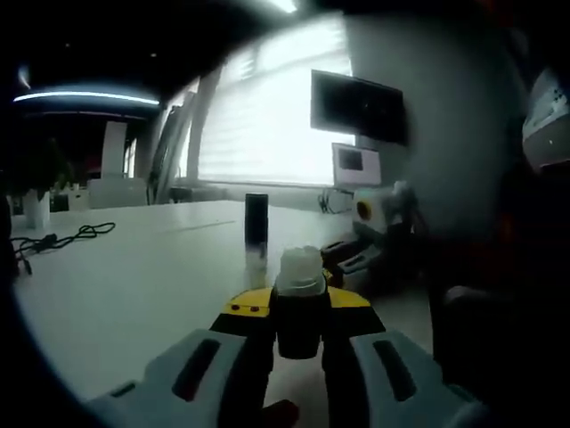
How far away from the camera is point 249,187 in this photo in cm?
173.5

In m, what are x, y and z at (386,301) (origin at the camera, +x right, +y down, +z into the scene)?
(0.123, 0.124, 0.199)

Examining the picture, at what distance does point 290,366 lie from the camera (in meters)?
0.118

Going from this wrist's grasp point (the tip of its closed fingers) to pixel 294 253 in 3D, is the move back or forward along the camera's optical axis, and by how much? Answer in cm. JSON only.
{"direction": "back", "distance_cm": 2.4}

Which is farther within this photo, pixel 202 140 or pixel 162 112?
pixel 162 112

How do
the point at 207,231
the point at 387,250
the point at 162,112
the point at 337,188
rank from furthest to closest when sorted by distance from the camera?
1. the point at 162,112
2. the point at 337,188
3. the point at 207,231
4. the point at 387,250

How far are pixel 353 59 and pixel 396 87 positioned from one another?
1.454 feet

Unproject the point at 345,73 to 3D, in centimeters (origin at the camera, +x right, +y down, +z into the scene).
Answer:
(41.8, -102.8, 116.3)

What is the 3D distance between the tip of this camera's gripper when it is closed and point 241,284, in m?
0.155

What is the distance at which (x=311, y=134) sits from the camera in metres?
1.375

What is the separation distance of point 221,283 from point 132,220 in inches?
22.52

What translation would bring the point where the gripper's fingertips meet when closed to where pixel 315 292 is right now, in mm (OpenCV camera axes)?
(15, -7, -37)

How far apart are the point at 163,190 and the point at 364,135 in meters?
2.215

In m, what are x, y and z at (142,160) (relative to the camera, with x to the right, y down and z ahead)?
(-3.769, -1.160, 3.585)

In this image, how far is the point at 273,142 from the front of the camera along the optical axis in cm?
157.6

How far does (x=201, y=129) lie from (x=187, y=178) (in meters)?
0.748

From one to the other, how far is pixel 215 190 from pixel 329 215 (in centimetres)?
143.9

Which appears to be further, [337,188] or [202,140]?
[202,140]

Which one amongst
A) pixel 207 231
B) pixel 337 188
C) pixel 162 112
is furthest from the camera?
pixel 162 112

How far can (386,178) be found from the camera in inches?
42.64

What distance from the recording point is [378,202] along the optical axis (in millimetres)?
202

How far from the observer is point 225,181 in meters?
1.933

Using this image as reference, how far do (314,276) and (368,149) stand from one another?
3.689ft

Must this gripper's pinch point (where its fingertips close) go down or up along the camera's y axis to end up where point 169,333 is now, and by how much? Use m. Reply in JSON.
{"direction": "down", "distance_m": 0.078}

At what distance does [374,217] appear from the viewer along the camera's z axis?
210 millimetres

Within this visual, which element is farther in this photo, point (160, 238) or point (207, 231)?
point (207, 231)

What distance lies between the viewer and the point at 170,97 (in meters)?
2.965
